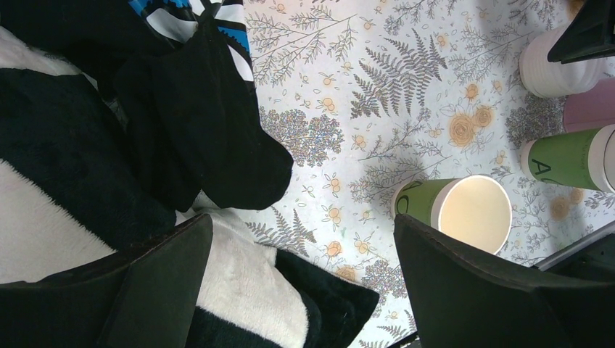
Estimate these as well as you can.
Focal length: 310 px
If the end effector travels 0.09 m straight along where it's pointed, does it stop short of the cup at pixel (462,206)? Yes.
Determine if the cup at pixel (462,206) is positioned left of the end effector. No.
